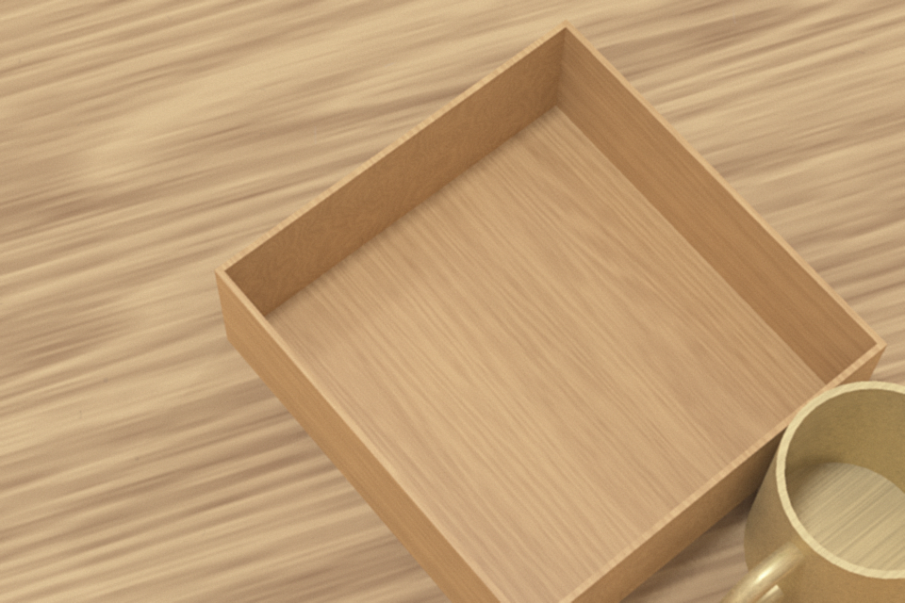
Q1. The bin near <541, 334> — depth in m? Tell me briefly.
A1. Close to 0.906m.

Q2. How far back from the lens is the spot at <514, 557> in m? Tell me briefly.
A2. Looks like 0.865m.

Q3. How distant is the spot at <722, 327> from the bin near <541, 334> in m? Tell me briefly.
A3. Straight line: 0.077m.

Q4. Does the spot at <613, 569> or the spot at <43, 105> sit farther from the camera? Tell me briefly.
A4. The spot at <43, 105> is farther.

